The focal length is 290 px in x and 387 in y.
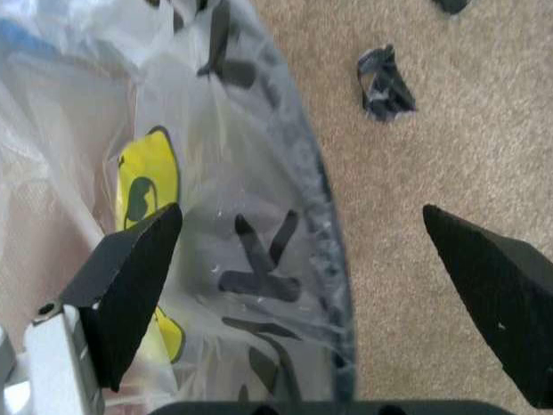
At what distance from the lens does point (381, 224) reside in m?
0.318

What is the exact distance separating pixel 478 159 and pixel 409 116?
0.255 ft

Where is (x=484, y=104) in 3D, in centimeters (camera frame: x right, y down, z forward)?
(22.1, -8.2, 30.9)

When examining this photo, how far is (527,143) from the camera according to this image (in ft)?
0.975

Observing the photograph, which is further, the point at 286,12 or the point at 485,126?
the point at 286,12

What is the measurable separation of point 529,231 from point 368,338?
17.8 cm

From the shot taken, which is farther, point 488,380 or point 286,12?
point 286,12

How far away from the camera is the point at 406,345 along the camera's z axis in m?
0.299

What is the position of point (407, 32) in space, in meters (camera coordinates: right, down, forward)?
(0.149, -0.149, 0.329)

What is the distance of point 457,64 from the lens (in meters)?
0.317

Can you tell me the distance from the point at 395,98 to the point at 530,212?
15.7 centimetres

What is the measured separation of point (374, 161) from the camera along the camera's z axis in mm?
325

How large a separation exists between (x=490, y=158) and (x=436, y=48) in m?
0.106

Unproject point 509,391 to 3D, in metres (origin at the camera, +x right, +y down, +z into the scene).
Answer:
(0.225, 0.133, 0.280)

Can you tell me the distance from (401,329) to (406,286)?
0.034m

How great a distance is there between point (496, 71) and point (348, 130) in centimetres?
15.9

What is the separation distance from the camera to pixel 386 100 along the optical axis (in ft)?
1.061

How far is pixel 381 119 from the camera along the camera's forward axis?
32.6cm

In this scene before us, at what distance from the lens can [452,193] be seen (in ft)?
1.009

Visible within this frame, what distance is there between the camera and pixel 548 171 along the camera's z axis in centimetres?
29.0
